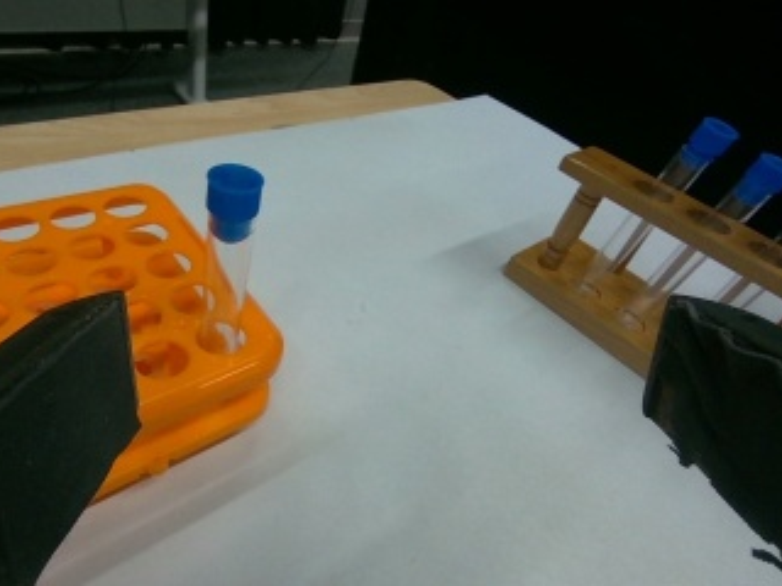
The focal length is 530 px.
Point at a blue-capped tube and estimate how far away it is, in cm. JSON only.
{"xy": [233, 179], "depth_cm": 15.2}
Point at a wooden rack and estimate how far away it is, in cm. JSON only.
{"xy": [546, 267], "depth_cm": 32.8}
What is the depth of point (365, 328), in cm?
28.0
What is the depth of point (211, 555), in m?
0.181
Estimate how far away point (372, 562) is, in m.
0.190
